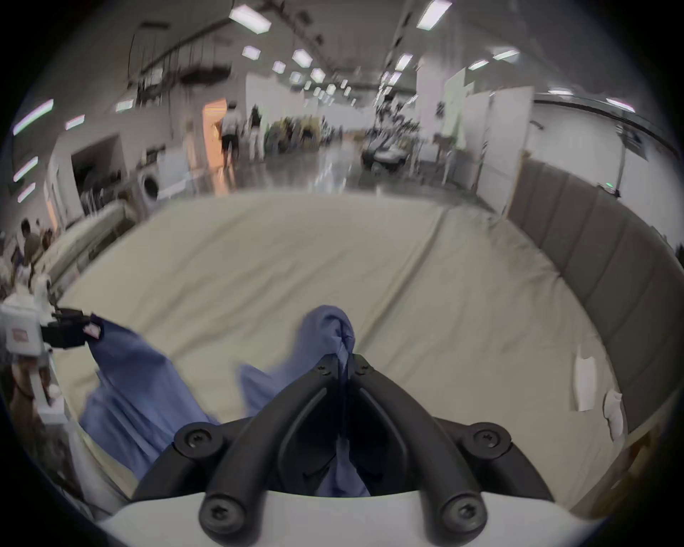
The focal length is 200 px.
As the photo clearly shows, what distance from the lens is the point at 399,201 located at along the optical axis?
0.817 metres

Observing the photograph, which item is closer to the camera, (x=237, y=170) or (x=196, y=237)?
(x=196, y=237)

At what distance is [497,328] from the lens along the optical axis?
0.307 m

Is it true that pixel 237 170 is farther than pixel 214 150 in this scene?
No

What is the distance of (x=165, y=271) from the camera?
41.3 centimetres

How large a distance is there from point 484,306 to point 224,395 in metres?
0.488

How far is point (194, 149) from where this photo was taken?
5.224 m

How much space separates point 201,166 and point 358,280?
846.7 cm

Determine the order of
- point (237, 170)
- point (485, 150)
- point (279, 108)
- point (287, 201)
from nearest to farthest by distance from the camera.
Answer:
point (287, 201) → point (485, 150) → point (237, 170) → point (279, 108)

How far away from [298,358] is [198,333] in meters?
0.191

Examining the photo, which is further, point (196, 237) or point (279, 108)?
point (279, 108)

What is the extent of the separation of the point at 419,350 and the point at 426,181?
3.731 metres

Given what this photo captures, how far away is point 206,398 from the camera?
0.206 m

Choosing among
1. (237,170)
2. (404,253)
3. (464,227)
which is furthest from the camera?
(237,170)

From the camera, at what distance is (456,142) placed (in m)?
2.518

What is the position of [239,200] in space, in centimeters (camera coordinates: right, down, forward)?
(-47.0, -34.0, 82.3)

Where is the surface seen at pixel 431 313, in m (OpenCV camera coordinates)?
(0.164, 0.072, 0.343)

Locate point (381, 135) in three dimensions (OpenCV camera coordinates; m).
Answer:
(0.737, -2.551, 3.120)

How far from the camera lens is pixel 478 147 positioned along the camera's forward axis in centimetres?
234.4

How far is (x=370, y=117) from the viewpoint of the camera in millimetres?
5608

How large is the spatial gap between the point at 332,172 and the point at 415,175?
5.267ft

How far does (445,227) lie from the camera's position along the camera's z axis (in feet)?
2.071

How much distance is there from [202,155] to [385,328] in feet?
28.137
